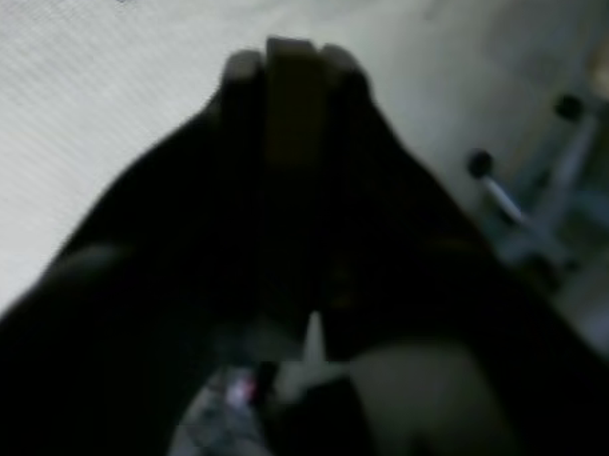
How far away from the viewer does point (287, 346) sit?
0.10 m

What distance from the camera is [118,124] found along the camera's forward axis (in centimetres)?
89.0

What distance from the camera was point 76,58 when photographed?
0.79 m

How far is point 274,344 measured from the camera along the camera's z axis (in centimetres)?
10.4

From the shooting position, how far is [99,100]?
846mm

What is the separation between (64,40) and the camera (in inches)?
30.19
